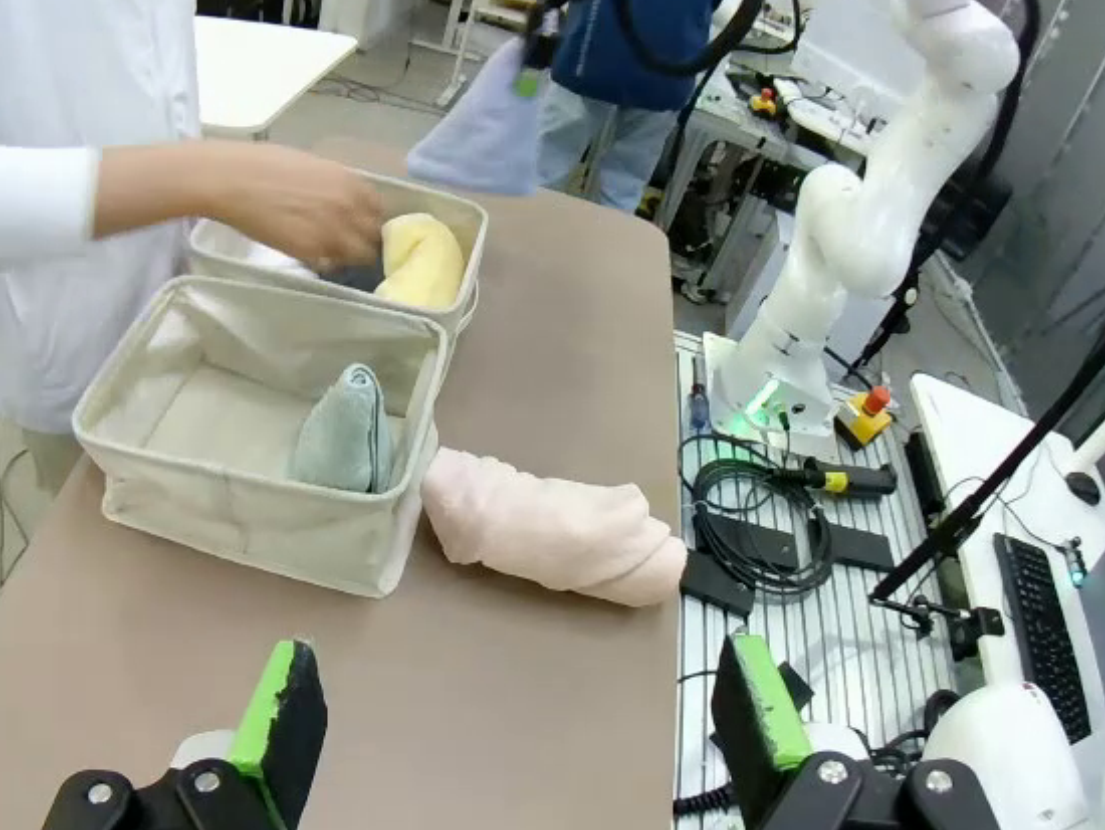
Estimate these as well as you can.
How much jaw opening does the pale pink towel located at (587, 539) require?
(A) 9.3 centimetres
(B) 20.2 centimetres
(A) 9.3 centimetres
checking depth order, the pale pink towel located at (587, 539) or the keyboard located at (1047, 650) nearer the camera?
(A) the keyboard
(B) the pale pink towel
(B) the pale pink towel
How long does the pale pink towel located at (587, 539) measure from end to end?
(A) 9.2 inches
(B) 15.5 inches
(A) 9.2 inches
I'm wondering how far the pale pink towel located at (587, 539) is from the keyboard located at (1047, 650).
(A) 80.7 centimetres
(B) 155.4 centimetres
(A) 80.7 centimetres
